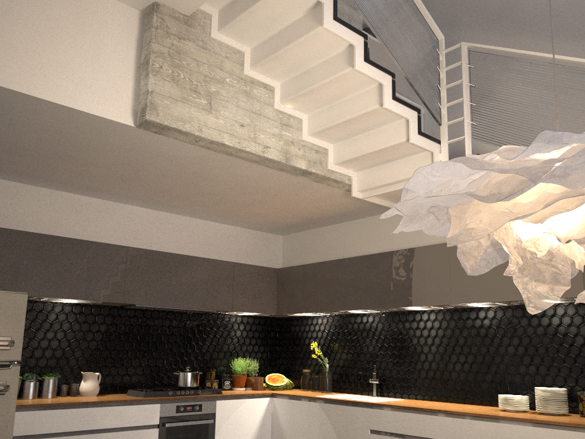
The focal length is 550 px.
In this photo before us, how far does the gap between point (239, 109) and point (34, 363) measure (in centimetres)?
282

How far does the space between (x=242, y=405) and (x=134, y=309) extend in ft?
4.67

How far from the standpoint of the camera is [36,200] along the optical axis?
4.95m

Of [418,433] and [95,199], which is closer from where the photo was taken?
[418,433]

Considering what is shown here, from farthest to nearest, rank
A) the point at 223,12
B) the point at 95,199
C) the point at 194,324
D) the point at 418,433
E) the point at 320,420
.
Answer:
the point at 194,324 → the point at 95,199 → the point at 320,420 → the point at 418,433 → the point at 223,12

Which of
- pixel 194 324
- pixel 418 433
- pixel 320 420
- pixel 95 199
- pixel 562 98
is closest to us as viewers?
pixel 562 98

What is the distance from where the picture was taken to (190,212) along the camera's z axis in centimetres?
579

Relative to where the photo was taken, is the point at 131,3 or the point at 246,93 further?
the point at 246,93

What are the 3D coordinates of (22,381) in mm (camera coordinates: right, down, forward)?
(-2232, 1341, 4500)

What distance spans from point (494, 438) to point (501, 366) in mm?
805

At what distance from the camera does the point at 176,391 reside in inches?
196

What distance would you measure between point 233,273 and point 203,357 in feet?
3.13

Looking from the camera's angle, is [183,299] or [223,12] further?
[183,299]

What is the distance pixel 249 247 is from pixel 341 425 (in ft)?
8.00

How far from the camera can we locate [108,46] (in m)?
3.59

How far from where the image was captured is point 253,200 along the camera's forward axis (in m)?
5.30

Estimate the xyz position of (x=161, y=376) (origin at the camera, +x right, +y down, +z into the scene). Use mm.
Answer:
(-1310, 1570, 5437)

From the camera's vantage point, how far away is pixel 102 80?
352 centimetres

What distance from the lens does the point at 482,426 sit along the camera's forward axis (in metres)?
3.83

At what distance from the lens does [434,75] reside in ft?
13.7

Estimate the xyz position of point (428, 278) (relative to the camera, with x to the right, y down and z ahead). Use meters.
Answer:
(1.17, 0.51, 4.70)

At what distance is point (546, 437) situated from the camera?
349 cm

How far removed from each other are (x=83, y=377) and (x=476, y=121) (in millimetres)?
3911
